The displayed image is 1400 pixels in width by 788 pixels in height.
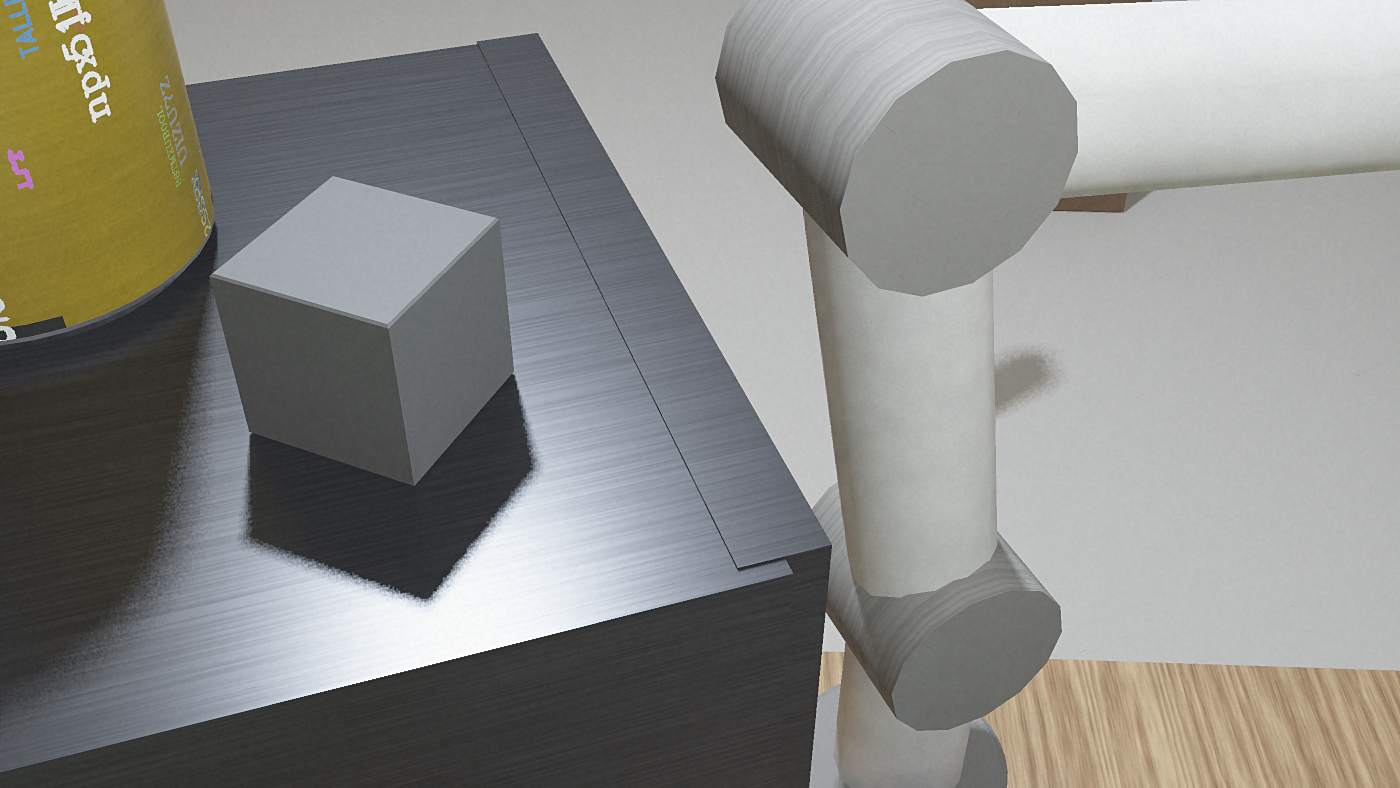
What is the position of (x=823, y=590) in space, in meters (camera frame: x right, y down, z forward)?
(0.021, 0.033, 0.237)

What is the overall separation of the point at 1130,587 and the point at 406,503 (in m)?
1.640

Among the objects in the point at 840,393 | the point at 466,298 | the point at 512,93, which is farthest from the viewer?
the point at 840,393

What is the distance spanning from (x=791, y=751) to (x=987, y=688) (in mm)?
397

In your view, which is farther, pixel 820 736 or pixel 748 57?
pixel 820 736

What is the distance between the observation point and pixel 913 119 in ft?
1.391

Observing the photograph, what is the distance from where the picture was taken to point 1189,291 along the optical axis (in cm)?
224.3

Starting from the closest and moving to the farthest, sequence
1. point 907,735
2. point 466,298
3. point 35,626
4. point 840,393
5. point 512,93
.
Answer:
point 35,626 → point 466,298 → point 512,93 → point 840,393 → point 907,735

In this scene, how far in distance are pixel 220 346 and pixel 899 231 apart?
0.239 metres

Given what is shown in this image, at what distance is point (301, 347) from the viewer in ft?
0.757

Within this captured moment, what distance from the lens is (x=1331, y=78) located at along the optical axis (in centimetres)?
49.3

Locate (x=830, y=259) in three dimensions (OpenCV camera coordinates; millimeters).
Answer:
(45, -47, 495)

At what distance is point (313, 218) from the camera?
0.242 meters

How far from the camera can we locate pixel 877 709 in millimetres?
668

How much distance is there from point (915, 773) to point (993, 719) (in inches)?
4.81

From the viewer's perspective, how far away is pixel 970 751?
738mm

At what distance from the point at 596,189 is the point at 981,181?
178 millimetres

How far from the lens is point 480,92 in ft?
1.146

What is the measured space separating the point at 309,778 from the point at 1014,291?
210.7 centimetres

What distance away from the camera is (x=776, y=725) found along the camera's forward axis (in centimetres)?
25.0

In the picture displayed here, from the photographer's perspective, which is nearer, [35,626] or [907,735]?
[35,626]

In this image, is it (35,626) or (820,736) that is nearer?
(35,626)

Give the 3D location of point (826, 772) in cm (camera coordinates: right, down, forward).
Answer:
(6.4, 19.3, 72.7)
